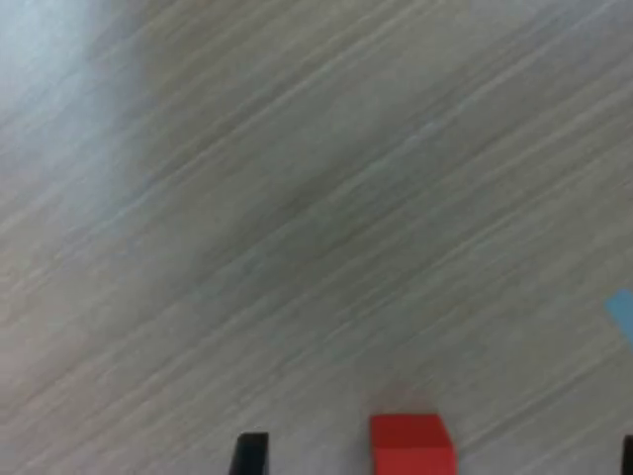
(1) Determine the distance from the surface at (90, 27) to the surface at (479, 25). (Unit: cm)
Solution: about 13.0 cm
(2) Determine the distance from the surface at (268, 133) to the surface at (232, 49). (Unit: cm)
Solution: about 3.0 cm
(3) Determine the distance from the surface at (168, 304) to the surface at (66, 28). (Unit: cm)
Solution: about 10.0 cm
(4) At what distance from the camera does the surface at (479, 25) appear? (Unit: cm)
Solution: about 20.3 cm
